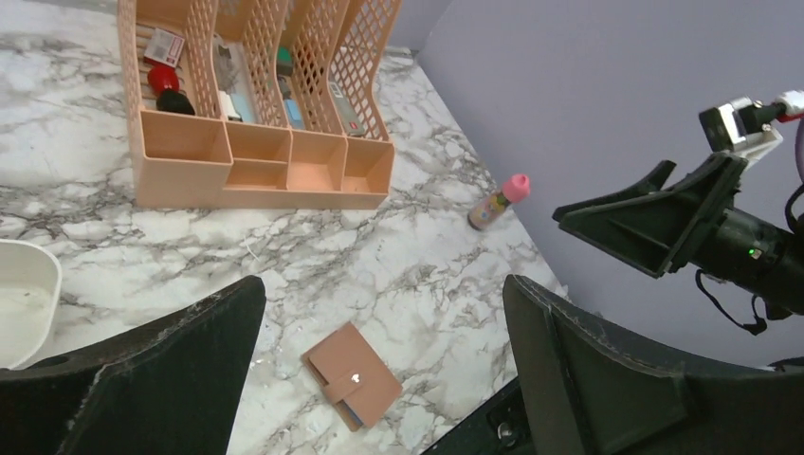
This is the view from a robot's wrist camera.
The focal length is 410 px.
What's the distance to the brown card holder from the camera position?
Its depth is about 46.4 cm.
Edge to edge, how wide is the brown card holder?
I'd estimate 10.7 cm.
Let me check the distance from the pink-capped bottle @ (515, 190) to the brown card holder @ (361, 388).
Just about 41.2 cm.
